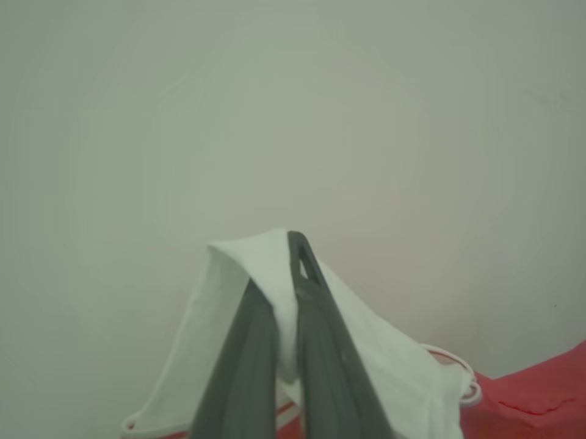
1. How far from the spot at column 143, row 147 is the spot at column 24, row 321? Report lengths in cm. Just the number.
15.9
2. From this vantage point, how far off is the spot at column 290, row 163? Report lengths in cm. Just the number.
26.4
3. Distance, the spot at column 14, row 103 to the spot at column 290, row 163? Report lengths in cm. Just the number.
20.0
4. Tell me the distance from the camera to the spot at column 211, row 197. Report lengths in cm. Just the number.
23.9
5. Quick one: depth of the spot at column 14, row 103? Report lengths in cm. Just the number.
17.8
